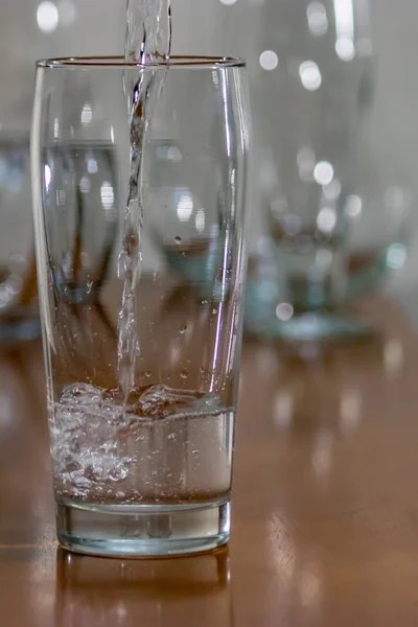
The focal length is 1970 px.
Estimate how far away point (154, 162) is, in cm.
58.0
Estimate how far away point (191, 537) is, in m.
0.580
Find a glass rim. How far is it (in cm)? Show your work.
Position in the image: (132, 65)
Endpoints: (38, 63), (245, 63)
Apparent span = 245 - 38 = 207 px
True span ≈ 6.0 cm
Distance from the camera = focal length × true span / apparent span = 1970 × 6.0 / 207 = 57.1 cm
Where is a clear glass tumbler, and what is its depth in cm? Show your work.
Position in the image: (169, 317)
Endpoints: (140, 66), (144, 555)
Apparent span = √((144 - 140)² + (555 - 66)²) = 489 px
True span ≈ 14.2 cm
Distance from the camera = focal length × true span / apparent span = 1970 × 14.2 / 489 = 57.2 cm
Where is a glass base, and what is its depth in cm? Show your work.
Position in the image: (142, 528)
Endpoints: (56, 530), (228, 528)
Apparent span = √((228 - 56)² + (530 - 528)²) = 172 px
True span ≈ 5.0 cm
Distance from the camera = focal length × true span / apparent span = 1970 × 5.0 / 172 = 57.3 cm
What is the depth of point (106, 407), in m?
0.570
